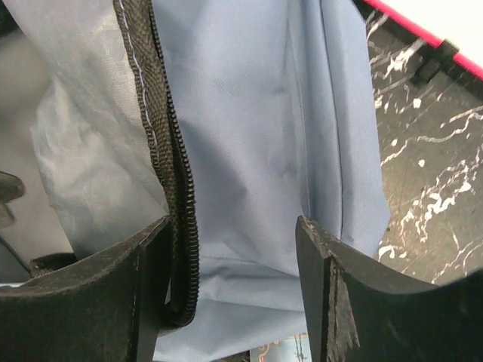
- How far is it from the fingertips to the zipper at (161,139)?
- ~5.4 cm
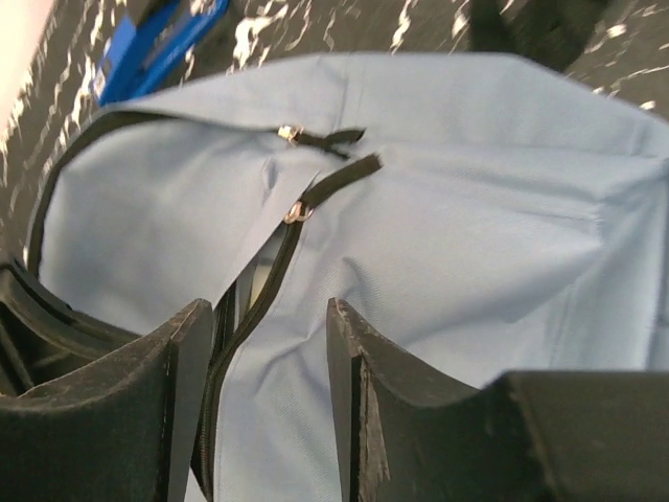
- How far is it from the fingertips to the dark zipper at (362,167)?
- ~12.1 cm
